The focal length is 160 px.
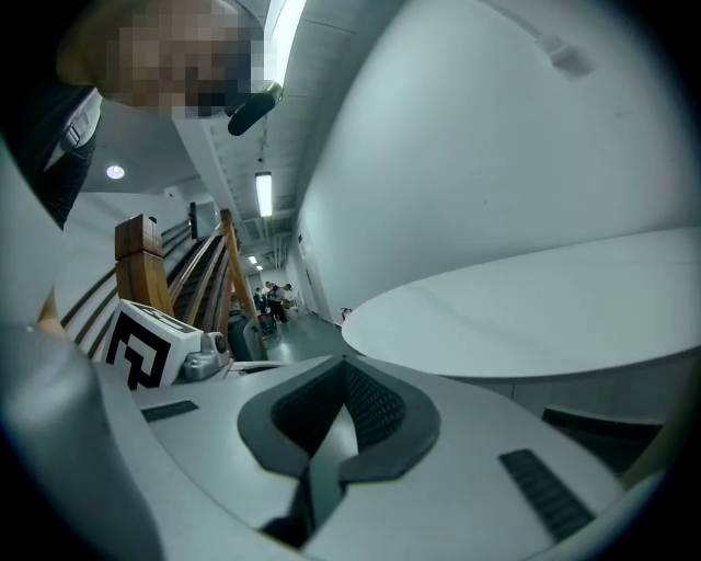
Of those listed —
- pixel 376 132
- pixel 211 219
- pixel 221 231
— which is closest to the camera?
pixel 376 132

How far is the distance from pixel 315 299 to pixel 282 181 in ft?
7.642

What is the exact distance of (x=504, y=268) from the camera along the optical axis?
1.158 ft

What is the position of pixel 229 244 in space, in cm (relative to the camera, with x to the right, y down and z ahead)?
(-176.5, -48.3, 208.3)

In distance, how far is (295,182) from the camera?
2.461 meters

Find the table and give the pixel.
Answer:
(547, 306)

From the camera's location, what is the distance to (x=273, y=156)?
5.680ft

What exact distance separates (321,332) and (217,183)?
104.16 inches

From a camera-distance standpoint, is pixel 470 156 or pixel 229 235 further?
pixel 229 235

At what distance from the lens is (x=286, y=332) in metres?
3.049

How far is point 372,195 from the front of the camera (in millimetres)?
1035

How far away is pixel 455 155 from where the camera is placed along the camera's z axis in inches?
19.60

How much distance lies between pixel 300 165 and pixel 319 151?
774 millimetres

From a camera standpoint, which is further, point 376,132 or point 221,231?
point 221,231

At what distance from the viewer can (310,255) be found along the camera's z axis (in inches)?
112.59

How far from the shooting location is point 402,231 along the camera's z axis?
908mm

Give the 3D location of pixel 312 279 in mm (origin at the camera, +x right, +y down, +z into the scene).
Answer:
(-737, 41, 3202)

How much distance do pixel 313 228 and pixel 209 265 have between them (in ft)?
4.839
